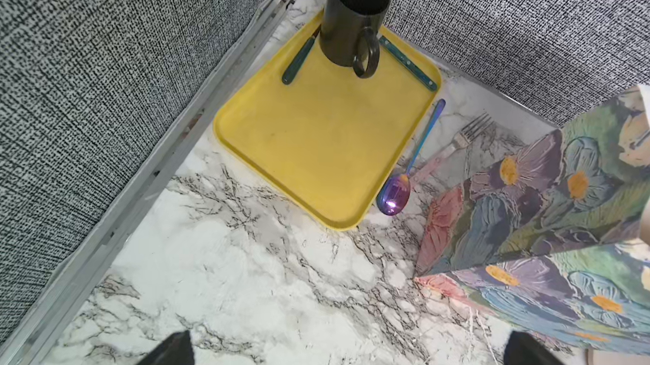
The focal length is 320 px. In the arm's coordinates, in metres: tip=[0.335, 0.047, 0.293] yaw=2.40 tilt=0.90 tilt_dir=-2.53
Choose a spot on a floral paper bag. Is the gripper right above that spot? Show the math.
Floral paper bag: at (534, 250)
Where the gripper would land: (275, 320)
Error right in the picture ≈ 0.161 m
Error up in the picture ≈ 0.045 m
Picture right, in the arm's axes = (cos(yaw), sin(yaw)) = (cos(2.40), sin(2.40)) = (-0.737, 0.675)
Picture up, in the arm's axes = (-sin(yaw), cos(yaw)) = (-0.675, -0.737)
Move = error right × picture right + error up × picture up = 0.161 × (-0.737, 0.675) + 0.045 × (-0.675, -0.737) = (-0.149, 0.076) m
Target = tip + move = (0.335, 0.047) + (-0.149, 0.076) = (0.186, 0.123) m
Length of the move = √((-0.149)² + 0.076²) = 0.167 m
Lined up (within 0.02 m)? 0.167 ≥ 0.02, so no
